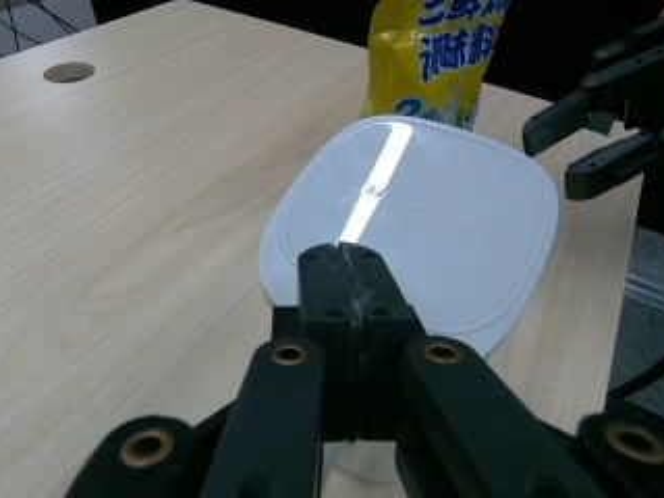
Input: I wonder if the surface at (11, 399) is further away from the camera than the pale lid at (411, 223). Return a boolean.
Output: True
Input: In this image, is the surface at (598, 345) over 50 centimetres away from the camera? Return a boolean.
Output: False
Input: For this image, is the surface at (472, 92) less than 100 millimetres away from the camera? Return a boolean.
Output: False
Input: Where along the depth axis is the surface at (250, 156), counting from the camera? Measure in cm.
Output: 35.2 centimetres
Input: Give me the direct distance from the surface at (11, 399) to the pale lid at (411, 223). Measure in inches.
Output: 7.9 inches
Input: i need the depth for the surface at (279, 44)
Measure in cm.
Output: 51.4 centimetres
